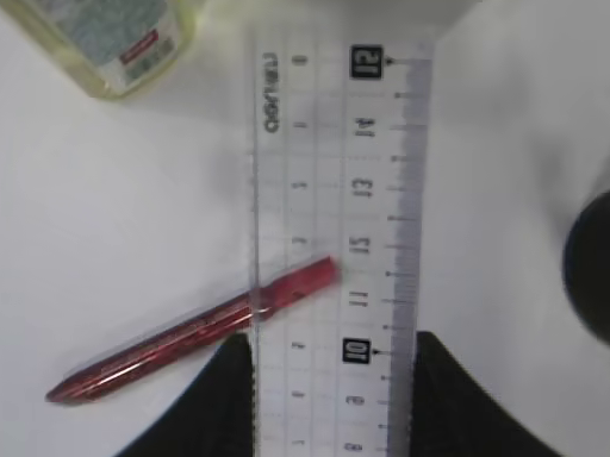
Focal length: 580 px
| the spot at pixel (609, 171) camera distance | 10.8 inches |
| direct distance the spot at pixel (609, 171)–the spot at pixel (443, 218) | 3.3 inches |
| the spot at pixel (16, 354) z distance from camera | 10.4 inches |
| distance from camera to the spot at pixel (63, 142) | 10.6 inches |
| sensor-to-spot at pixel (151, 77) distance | 10.6 inches |
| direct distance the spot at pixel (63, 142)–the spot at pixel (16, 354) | 3.8 inches |
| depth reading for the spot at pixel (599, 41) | 10.9 inches |
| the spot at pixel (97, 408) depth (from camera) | 10.3 inches |
